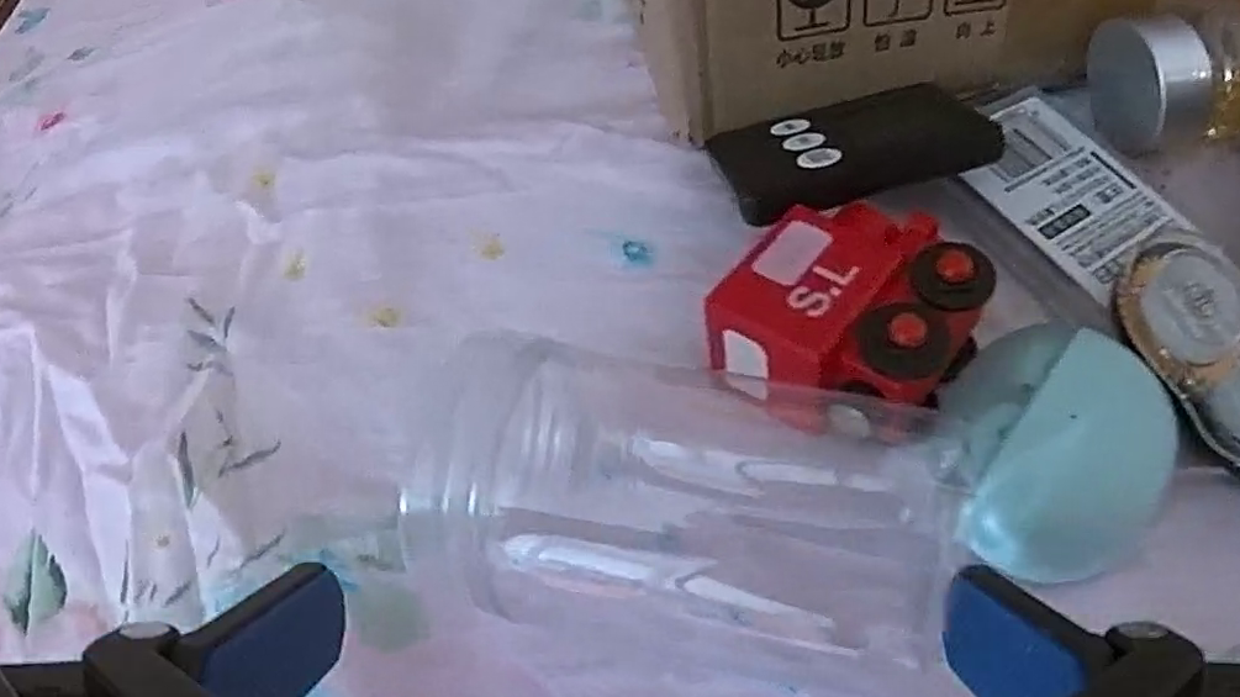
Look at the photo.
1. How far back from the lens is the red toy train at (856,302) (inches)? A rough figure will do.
7 inches
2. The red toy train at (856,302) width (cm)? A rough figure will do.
5 centimeters
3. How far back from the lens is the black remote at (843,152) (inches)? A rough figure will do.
8 inches
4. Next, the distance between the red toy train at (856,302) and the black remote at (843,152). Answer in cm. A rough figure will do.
5 centimeters
